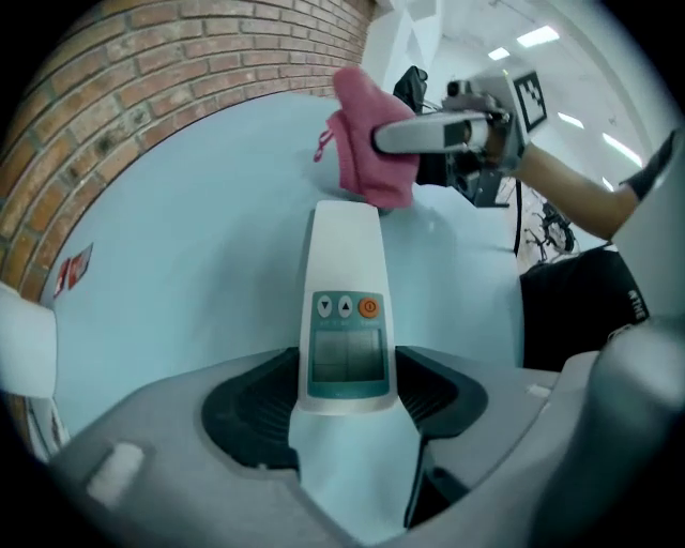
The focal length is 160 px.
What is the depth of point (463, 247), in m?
0.18
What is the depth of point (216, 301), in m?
0.10
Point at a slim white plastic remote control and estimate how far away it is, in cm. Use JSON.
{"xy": [346, 320], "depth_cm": 9.1}
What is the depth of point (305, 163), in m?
0.19
